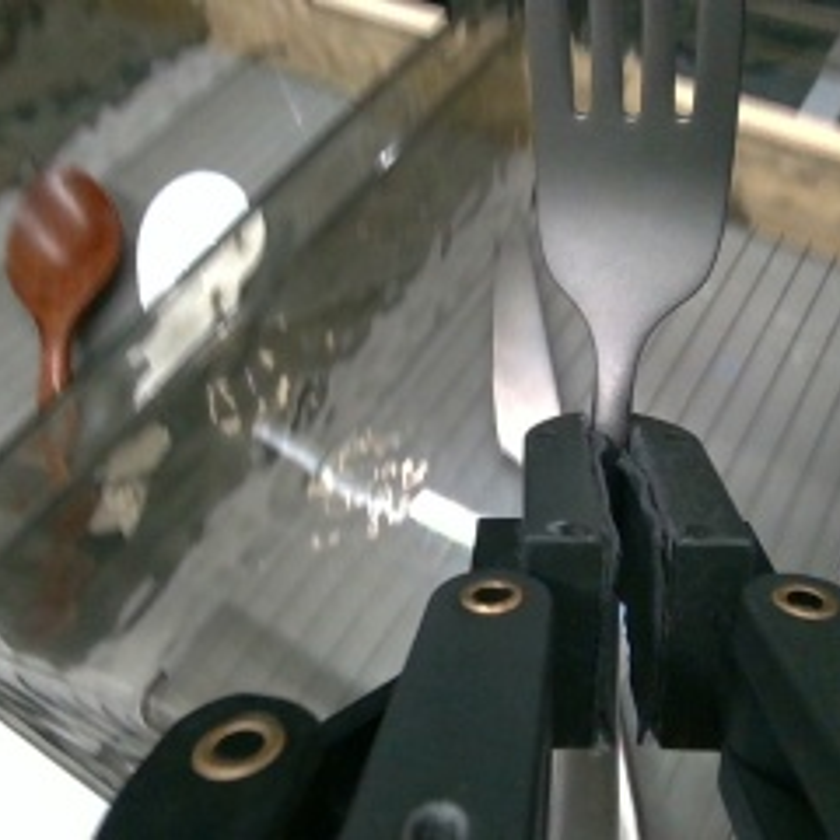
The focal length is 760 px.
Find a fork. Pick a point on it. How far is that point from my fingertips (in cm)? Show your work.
Where the fingertips would meet: at (588, 464), depth ≈ 11.2 cm
Fork: at (635, 166), depth ≈ 8.2 cm
Forward = object depth - fingertip depth = 8.2 - 11.2 = -3.0 cm
Right of the fingertips ≈ 0.3 cm
Down from the fingertips ≈ -3.4 cm
Total distance = √(forward² + right² + down²) = √((-3.0)² + 0.3² + (-3.4)²) = 4.5 cm
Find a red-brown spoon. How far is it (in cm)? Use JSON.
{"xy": [68, 222], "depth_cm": 27.5}
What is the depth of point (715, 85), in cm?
8.1
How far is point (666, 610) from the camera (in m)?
0.074
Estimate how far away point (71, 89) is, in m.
0.318
